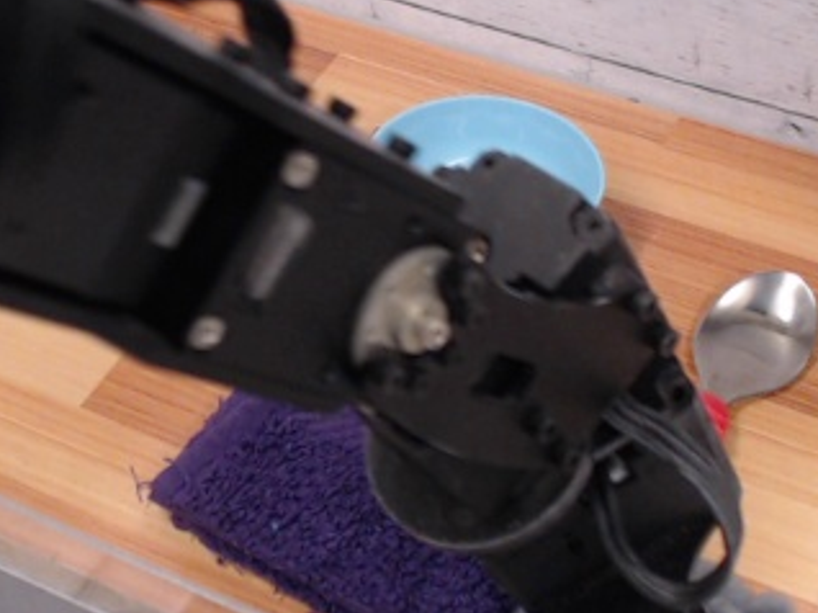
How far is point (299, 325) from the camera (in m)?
0.192
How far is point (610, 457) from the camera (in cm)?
26.0
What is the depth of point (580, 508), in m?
0.269
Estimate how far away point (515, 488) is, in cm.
25.5
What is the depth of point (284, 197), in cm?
18.0
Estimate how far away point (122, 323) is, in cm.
17.9
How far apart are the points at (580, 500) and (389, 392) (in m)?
0.075
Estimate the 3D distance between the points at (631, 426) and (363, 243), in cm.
8.5
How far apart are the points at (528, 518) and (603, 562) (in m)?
0.040
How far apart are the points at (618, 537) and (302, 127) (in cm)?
13.5
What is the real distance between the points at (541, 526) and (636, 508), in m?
0.028
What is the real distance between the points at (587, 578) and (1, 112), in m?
0.181
